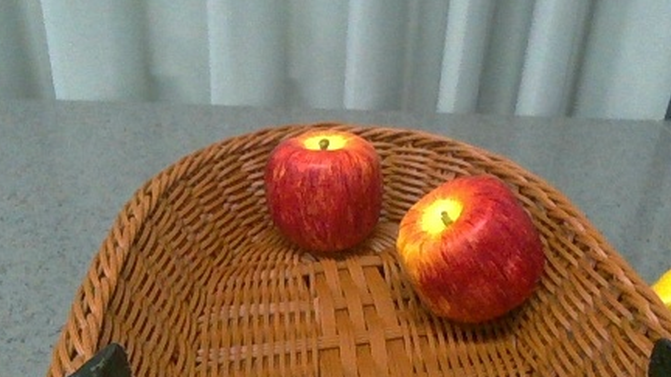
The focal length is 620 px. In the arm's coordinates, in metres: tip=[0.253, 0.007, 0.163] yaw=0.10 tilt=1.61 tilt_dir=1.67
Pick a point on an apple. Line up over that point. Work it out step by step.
Apple: pixel (469, 249)
Going straight down, the gripper lands: below the picture
Offset right in the picture ≈ 0.062 m
Offset up in the picture ≈ 0.164 m
Picture right, in the arm's axes = (cos(yaw), sin(yaw)) = (cos(0.10), sin(0.10)) = (0.995, 0.100)
Picture up, in the arm's axes = (-sin(yaw), cos(yaw)) = (-0.100, 0.995)
Move = offset right * picture right + offset up * picture up = 0.062 * (0.995, 0.100) + 0.164 * (-0.100, 0.995) = (0.045, 0.169) m
New position = tip + move = (0.253, 0.007) + (0.045, 0.169) = (0.298, 0.176) m
Distance to move = sqrt(0.045^2 + 0.169^2) = 0.175 m
Lined up already (within 0.02 m)? 0.175 >= 0.02, so no
